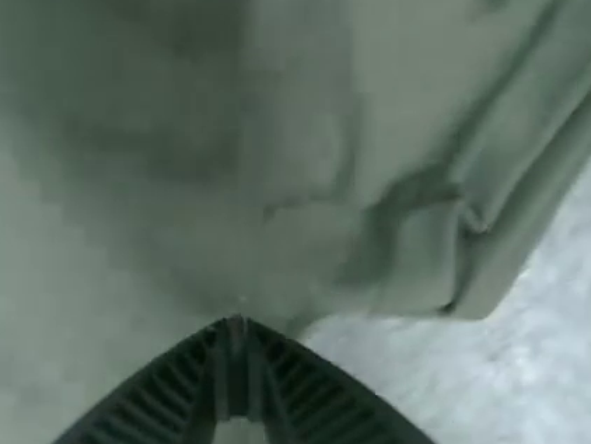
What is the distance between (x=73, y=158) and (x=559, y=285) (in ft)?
0.42

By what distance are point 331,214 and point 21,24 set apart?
8.4 cm

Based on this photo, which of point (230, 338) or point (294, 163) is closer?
point (230, 338)

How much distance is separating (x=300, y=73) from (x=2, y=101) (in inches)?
2.76

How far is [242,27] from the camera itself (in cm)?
14.6

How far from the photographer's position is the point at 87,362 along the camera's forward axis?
0.546 ft

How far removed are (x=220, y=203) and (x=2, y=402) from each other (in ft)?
0.27

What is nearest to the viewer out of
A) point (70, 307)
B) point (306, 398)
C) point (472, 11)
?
point (306, 398)

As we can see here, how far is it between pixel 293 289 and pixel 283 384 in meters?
0.05

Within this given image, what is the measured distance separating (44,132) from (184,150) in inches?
1.31

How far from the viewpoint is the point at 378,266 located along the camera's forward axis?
156 millimetres

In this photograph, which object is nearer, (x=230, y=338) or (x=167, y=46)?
(x=230, y=338)

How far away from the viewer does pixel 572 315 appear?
0.17 m

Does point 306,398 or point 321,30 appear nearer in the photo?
point 306,398

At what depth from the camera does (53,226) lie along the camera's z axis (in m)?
0.16

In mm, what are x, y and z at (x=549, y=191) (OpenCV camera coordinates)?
(59, -7, 149)

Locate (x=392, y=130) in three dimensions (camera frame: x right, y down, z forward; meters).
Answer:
(0.023, -0.021, 0.150)

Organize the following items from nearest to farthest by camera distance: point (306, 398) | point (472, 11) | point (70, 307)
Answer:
point (306, 398) → point (472, 11) → point (70, 307)

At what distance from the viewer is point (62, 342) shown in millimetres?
165

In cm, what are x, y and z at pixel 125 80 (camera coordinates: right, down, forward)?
(-4.0, -3.3, 14.9)

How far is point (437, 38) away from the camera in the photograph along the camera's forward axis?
0.470 feet

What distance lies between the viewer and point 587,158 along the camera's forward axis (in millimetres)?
150

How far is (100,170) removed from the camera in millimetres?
153
